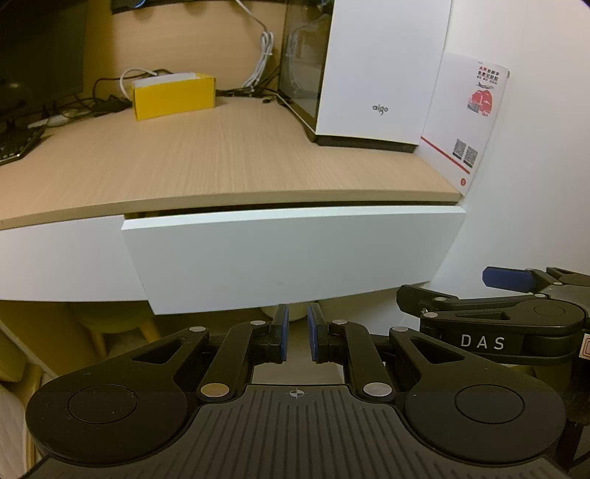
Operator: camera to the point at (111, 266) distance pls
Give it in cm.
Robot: 29.2 cm
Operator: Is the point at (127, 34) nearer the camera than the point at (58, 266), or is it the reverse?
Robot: The point at (58, 266)
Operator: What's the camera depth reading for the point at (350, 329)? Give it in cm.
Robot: 9.4 cm
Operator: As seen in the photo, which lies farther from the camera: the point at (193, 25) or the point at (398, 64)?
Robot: The point at (193, 25)
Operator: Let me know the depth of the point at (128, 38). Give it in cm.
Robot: 45.7 cm
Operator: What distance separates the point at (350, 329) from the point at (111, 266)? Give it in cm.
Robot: 31.0 cm
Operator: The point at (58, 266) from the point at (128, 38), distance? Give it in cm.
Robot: 59.0 cm
